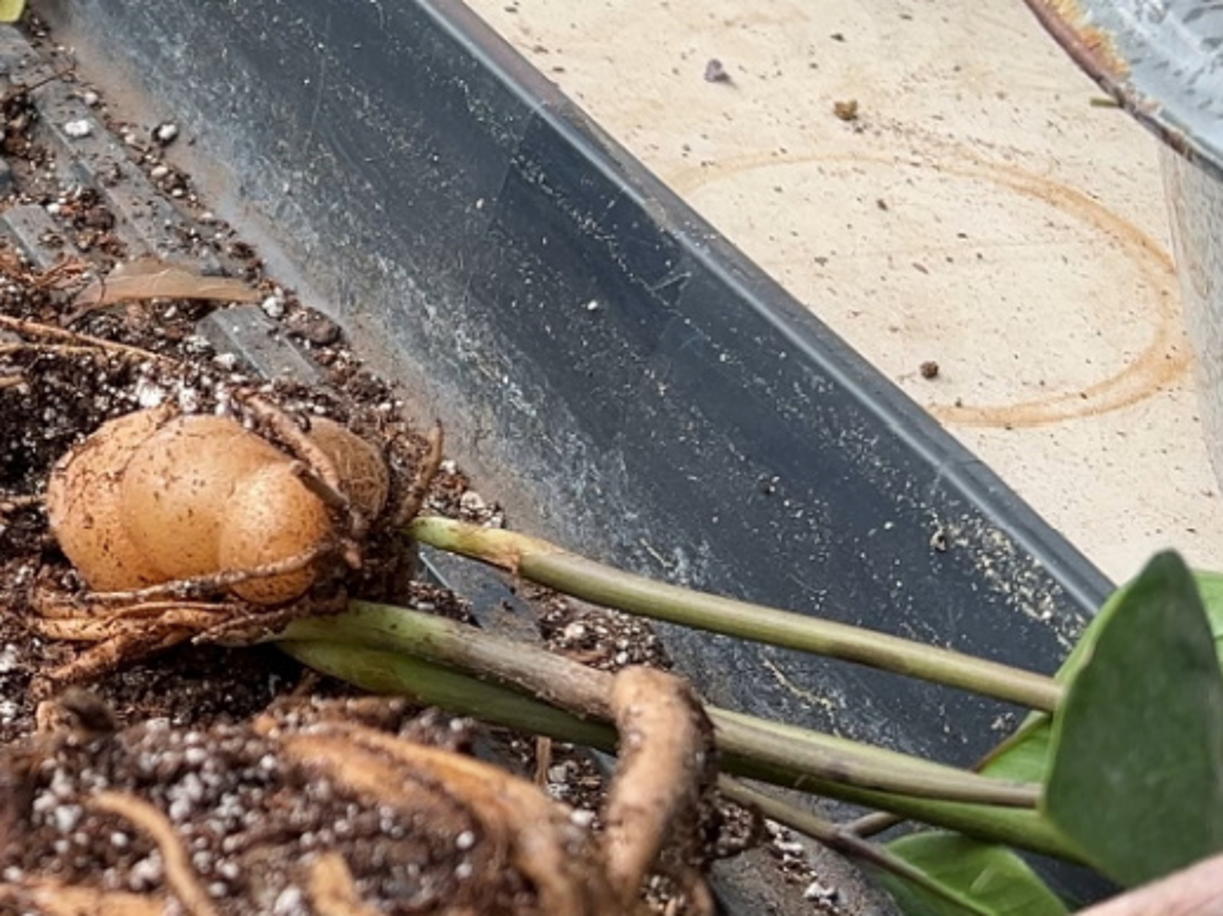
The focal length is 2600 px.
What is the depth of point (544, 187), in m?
0.500
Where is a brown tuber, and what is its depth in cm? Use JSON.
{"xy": [206, 504], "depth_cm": 41.6}
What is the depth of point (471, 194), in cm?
52.1
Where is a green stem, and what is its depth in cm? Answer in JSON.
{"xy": [603, 735], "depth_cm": 39.5}
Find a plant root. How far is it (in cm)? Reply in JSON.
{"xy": [480, 799], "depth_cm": 32.5}
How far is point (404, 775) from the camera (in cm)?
32.9
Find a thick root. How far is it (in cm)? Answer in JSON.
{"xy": [652, 768], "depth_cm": 33.6}
